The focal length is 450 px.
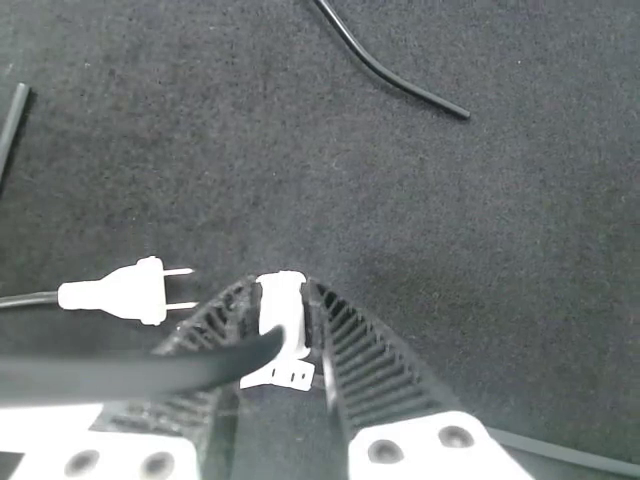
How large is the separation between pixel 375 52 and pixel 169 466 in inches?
6.90

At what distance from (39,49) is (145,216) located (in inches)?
3.41

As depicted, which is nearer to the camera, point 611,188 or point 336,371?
point 336,371

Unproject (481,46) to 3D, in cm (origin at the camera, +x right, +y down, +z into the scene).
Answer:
(7.2, -8.1, 19.7)

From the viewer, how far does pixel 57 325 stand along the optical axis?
0.572 feet

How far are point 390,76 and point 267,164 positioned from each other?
0.06m

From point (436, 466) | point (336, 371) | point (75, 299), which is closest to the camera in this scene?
point (436, 466)

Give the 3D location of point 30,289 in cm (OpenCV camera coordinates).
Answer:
(-11.0, 2.2, 17.6)

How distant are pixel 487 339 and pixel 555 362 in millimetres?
27

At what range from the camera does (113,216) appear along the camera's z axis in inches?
7.15

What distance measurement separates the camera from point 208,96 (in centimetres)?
19.1

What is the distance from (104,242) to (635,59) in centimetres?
23.8

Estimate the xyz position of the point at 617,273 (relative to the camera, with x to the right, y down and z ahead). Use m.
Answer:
(0.122, 0.016, 0.183)

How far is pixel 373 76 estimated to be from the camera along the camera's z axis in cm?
19.4

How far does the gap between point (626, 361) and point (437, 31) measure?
0.509 ft

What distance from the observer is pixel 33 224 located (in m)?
0.18

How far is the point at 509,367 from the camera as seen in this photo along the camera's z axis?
17.6cm

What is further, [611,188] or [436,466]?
[611,188]

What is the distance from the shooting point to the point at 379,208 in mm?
185

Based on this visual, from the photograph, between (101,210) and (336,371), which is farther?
(101,210)

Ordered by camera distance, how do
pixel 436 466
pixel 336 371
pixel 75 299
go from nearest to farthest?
pixel 436 466
pixel 336 371
pixel 75 299

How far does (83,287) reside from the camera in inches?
6.85

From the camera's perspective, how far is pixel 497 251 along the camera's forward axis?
183mm
